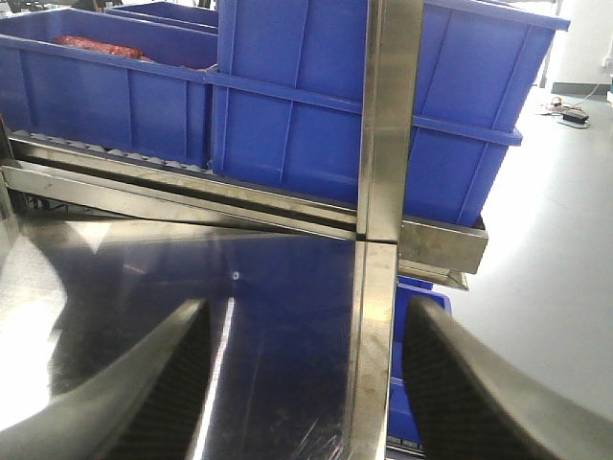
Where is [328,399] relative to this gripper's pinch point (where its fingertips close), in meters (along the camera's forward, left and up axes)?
(0.315, -0.019, -0.140)

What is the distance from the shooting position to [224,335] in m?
0.510

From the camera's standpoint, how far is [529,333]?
168.4 cm

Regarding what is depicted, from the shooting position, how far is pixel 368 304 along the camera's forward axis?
1.835ft

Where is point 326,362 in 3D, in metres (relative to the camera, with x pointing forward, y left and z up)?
(0.476, -0.019, -0.149)

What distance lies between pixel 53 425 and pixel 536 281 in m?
2.137

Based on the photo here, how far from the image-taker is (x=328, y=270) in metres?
0.624

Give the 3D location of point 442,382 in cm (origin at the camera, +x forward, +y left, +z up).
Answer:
(9.3, -2.6, -3.3)

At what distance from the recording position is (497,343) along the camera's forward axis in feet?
5.399

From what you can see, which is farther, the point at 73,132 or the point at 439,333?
the point at 73,132

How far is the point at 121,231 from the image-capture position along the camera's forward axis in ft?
2.331

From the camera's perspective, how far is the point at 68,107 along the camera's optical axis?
0.840 m

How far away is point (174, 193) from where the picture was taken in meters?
0.775

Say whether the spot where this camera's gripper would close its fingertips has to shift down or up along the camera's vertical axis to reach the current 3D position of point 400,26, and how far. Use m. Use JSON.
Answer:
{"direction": "up", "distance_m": 0.251}

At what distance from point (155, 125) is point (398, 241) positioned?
18.12 inches

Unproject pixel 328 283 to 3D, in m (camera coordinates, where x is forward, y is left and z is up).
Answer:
(0.600, -0.026, -0.088)

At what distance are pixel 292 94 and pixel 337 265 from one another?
0.859ft

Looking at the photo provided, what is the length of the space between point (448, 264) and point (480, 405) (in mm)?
695

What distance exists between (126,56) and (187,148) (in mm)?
349

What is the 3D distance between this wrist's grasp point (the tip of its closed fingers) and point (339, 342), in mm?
398

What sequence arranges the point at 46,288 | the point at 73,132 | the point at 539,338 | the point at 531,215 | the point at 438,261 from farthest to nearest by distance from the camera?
1. the point at 531,215
2. the point at 539,338
3. the point at 73,132
4. the point at 438,261
5. the point at 46,288

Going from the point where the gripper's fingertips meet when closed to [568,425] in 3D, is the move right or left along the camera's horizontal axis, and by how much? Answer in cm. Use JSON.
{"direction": "right", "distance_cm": 3.6}

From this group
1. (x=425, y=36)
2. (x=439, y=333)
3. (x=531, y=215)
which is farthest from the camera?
(x=531, y=215)

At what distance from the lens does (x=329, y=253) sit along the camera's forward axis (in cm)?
66.4

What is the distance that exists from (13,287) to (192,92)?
39.0cm

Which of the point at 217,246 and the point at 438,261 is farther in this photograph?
the point at 438,261
